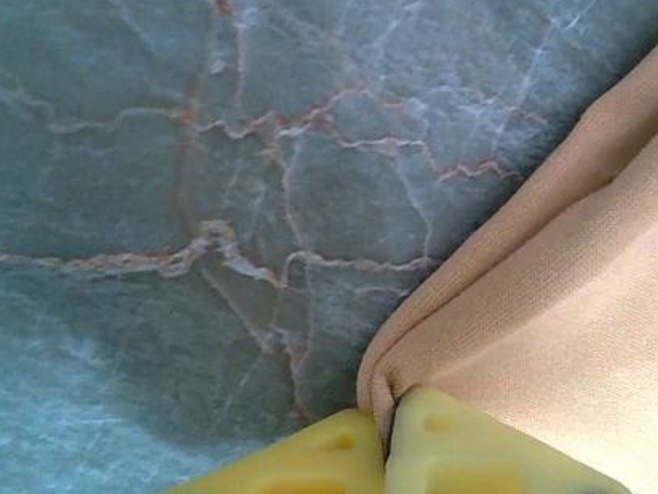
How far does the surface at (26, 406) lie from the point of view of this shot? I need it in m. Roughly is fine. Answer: 0.08
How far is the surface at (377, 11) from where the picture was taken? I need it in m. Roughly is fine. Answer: 0.07
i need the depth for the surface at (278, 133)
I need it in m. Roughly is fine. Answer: 0.07
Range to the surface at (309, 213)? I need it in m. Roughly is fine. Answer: 0.08
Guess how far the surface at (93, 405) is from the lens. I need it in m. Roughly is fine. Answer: 0.09
